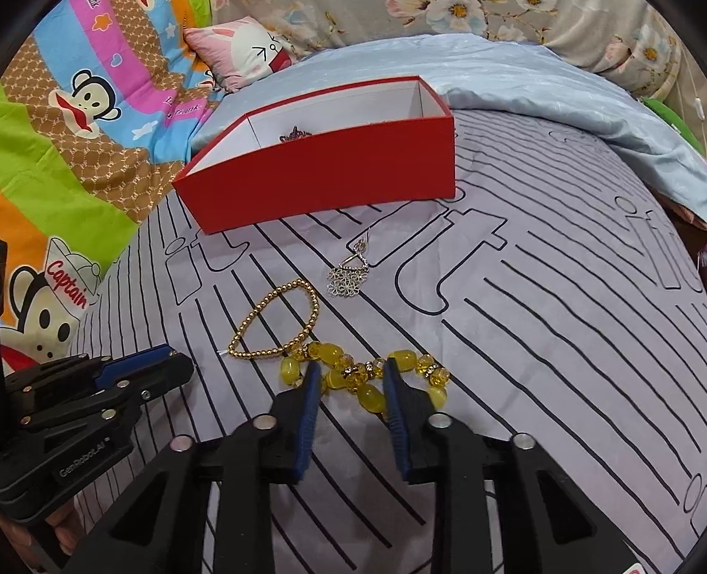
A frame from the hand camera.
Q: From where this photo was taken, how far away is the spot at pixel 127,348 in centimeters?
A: ~18.2 cm
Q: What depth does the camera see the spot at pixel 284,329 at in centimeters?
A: ~15.8 cm
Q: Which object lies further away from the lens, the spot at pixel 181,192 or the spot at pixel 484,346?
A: The spot at pixel 181,192
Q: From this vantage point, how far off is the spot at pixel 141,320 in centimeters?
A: ~19.6 cm
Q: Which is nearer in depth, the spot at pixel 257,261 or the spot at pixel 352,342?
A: The spot at pixel 352,342
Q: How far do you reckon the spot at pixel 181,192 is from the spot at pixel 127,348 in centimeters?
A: ~14.4 cm
